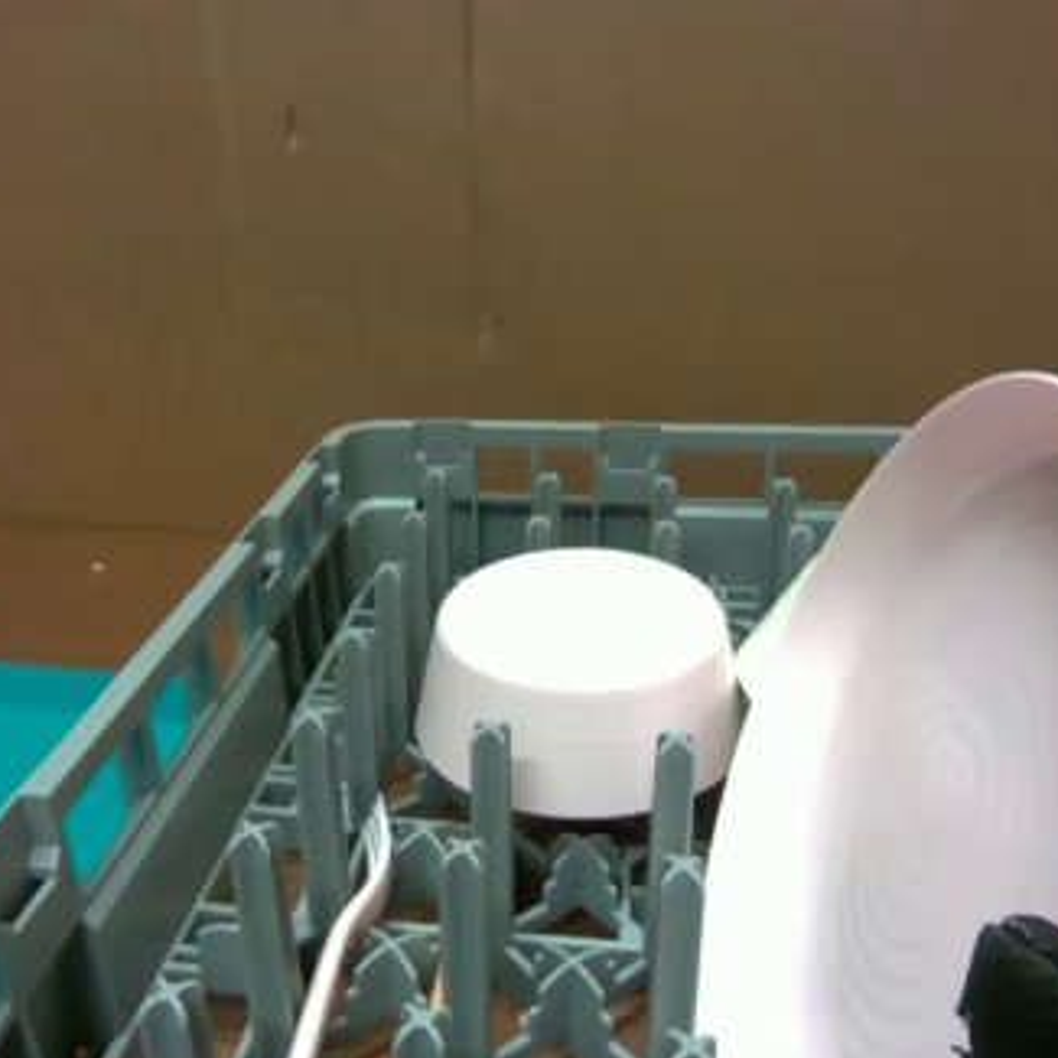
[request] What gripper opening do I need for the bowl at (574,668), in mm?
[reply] 101 mm
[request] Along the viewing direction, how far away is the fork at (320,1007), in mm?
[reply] 282 mm
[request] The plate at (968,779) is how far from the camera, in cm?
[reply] 24.2 cm
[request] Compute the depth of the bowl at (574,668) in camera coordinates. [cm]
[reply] 32.7 cm
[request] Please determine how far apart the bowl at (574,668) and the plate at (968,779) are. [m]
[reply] 0.120 m
